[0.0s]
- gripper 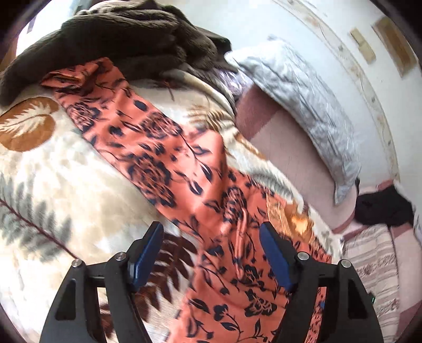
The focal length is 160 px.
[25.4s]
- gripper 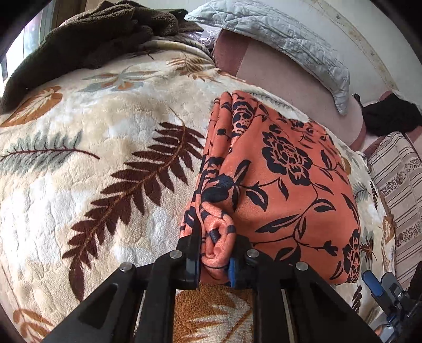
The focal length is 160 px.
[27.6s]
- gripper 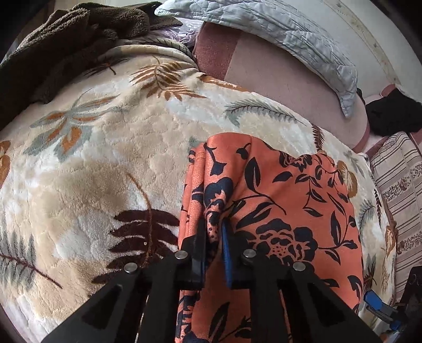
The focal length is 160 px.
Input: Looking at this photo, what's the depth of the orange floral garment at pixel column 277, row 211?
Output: 129 millimetres
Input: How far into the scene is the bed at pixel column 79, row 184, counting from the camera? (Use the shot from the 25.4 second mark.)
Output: 110 millimetres
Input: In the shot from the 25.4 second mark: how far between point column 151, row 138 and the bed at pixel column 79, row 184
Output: 90 millimetres
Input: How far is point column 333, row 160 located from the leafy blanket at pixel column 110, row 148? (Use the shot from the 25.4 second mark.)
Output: 295 millimetres
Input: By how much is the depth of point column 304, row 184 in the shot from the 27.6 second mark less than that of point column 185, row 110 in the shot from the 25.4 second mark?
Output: 67 millimetres
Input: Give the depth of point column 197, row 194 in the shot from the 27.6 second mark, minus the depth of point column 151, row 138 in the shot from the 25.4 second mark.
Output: -45 millimetres
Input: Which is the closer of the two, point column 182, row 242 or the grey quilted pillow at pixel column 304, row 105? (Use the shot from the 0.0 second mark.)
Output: Point column 182, row 242
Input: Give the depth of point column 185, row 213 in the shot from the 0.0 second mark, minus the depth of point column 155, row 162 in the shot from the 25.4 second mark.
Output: 40 millimetres
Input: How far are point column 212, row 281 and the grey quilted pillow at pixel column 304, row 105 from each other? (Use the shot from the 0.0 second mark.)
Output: 454 millimetres
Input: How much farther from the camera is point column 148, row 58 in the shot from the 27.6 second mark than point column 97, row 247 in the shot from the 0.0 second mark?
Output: 140 millimetres
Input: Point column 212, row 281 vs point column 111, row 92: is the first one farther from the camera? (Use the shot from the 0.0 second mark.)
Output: No
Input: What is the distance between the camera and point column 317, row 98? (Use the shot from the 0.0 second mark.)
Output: 340 millimetres
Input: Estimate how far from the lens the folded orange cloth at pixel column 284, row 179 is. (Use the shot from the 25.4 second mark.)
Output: 145 millimetres
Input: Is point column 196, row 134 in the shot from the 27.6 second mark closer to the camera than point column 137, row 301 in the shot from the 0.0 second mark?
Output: No
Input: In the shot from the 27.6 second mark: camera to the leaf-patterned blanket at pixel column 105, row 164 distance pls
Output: 133 millimetres
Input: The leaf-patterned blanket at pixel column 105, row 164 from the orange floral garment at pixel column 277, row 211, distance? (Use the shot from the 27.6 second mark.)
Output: 165 millimetres
